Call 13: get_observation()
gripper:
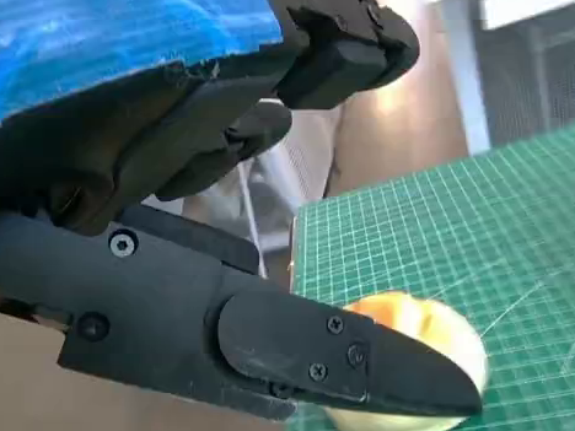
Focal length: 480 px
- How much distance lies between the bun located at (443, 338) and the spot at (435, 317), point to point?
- 1.2 centimeters
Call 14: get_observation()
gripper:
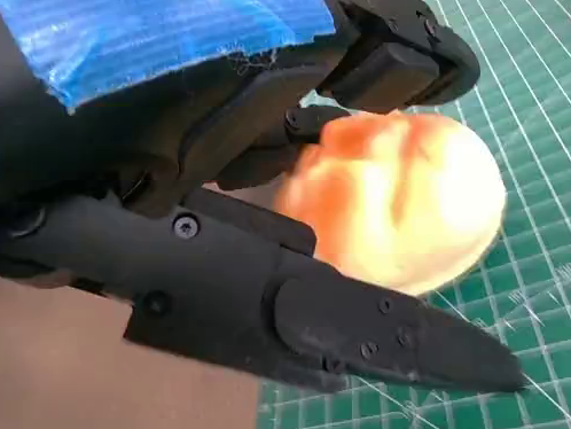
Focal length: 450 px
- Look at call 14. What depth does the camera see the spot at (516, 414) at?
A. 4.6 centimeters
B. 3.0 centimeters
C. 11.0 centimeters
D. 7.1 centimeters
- C
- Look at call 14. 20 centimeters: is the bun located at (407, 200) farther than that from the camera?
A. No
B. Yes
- A
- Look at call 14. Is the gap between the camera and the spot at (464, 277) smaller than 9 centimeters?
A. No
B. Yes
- A
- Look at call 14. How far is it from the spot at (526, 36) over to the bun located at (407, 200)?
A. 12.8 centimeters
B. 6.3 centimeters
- A
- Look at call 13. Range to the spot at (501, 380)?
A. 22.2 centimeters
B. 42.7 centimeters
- A
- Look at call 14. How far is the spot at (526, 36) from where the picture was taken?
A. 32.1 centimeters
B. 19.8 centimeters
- B
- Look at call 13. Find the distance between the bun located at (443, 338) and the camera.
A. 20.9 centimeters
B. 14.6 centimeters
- A
